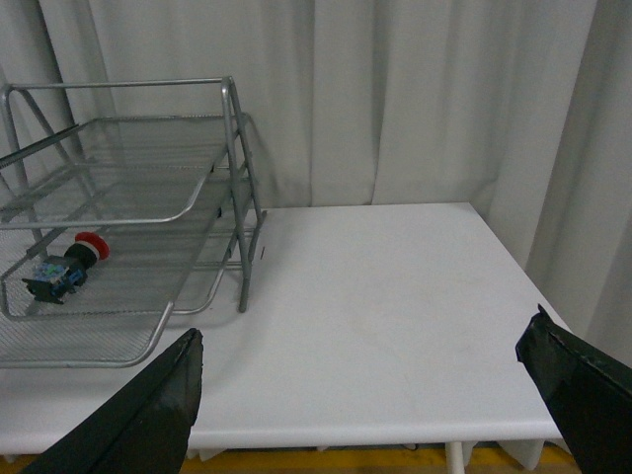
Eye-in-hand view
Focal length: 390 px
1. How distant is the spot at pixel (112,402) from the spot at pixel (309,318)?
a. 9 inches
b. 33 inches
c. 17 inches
c.
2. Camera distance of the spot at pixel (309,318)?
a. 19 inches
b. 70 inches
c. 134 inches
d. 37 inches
a.
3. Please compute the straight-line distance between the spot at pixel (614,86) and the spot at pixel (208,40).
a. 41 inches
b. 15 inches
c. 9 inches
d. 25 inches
d.
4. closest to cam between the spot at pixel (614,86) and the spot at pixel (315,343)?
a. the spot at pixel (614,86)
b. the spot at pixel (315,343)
b.
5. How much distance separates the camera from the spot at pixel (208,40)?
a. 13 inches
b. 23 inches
b.
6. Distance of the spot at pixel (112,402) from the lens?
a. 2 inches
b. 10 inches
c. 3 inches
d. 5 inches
c.
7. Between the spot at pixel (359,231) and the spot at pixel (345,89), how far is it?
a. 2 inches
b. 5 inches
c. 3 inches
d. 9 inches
d.
